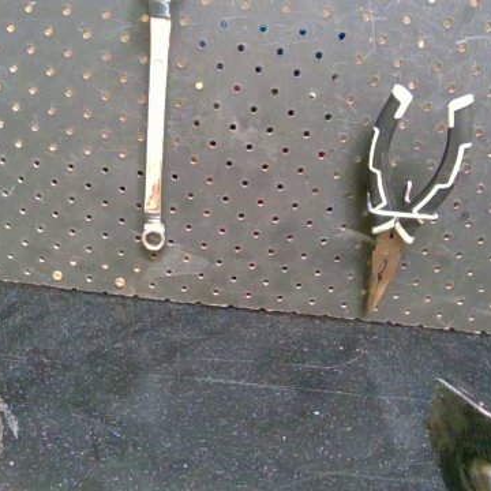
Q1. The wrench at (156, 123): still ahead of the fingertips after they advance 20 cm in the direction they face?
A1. Yes

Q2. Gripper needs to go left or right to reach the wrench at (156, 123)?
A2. Left

